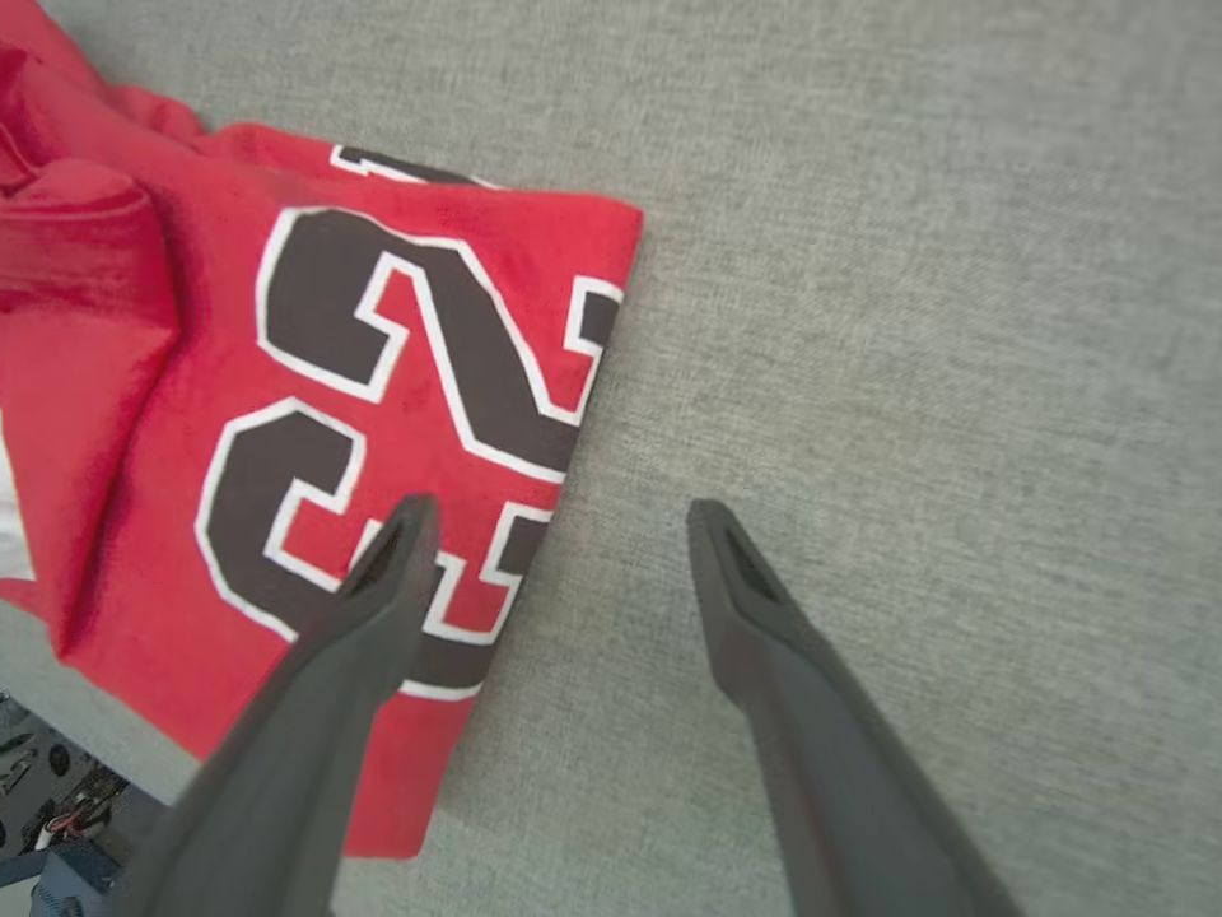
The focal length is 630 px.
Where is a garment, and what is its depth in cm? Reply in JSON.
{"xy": [276, 335], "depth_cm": 12.0}
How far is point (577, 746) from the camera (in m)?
0.14
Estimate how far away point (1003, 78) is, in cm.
11.2
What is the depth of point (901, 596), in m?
0.12
